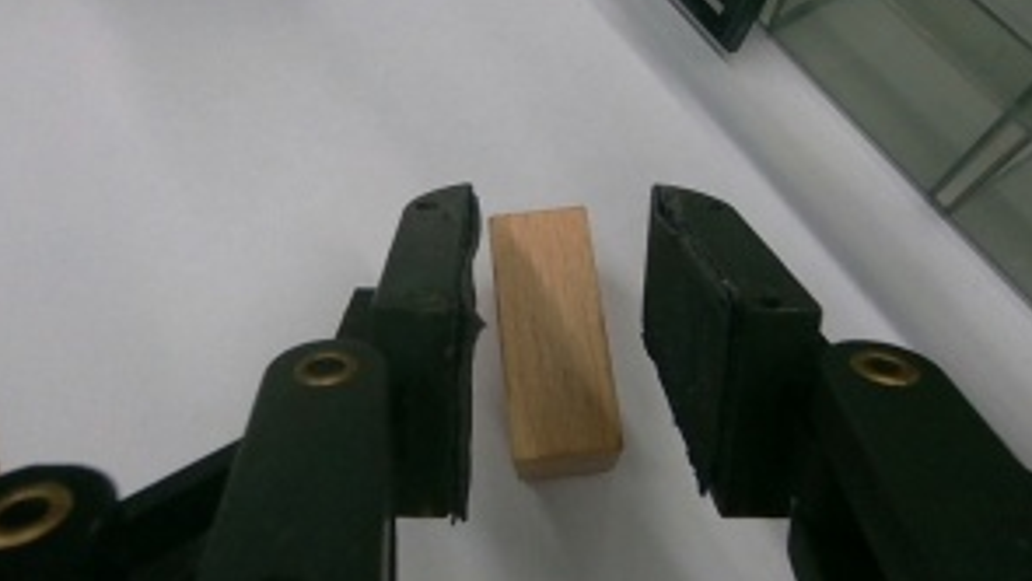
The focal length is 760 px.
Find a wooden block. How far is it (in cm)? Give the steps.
Pixel: (547, 306)
Edge pixels: (500, 349), (604, 337)
Size in pixels = sqrt((604 - 500)^2 + (349 - 337)^2) = 105 px
True size: about 1.4 cm
Depth = focal length * true size / size in pixels = 760 * 1.4 / 105 = 10.1 cm
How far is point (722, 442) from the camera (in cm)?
6.9
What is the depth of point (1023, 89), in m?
0.106
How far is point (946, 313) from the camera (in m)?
0.129
